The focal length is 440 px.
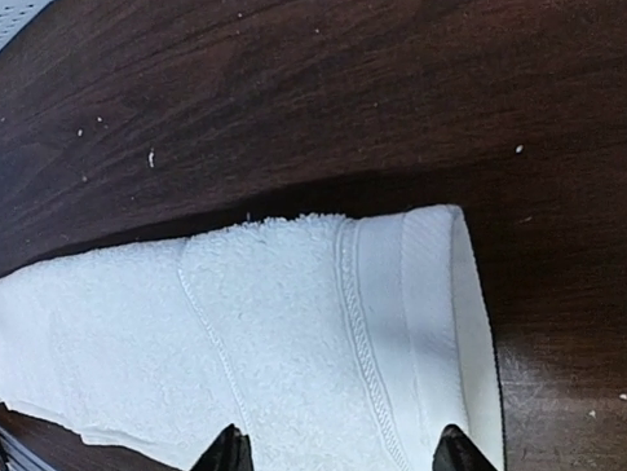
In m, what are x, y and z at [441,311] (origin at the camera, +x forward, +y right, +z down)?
(0.107, 0.032, 0.019)

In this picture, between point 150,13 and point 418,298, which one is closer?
point 418,298

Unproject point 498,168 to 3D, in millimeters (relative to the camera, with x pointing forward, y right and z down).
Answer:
(118, 53, -19)

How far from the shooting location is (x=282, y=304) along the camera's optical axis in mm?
135

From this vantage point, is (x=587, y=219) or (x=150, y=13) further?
(x=150, y=13)

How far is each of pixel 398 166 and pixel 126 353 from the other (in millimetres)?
161

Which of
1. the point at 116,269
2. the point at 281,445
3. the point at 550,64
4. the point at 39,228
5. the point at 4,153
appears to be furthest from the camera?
the point at 4,153

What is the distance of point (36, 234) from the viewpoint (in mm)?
261

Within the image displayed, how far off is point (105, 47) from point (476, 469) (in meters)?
0.235

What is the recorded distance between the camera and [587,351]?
0.112 meters

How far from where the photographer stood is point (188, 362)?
0.581ft

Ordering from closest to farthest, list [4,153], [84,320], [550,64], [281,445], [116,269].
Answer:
[550,64] → [281,445] → [116,269] → [84,320] → [4,153]

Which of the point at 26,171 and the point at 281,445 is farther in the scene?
the point at 26,171

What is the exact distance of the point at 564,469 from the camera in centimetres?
11.9

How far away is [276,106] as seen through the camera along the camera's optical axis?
5.97 inches

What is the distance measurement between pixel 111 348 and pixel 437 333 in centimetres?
17.3

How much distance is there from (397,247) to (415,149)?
0.036 m

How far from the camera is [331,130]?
14.3 cm

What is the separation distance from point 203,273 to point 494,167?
103mm

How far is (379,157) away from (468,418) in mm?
84

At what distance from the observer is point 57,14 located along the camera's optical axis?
22.0 centimetres

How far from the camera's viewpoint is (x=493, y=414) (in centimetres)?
12.4

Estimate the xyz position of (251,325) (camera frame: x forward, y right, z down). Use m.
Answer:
(0.146, -0.021, 0.031)
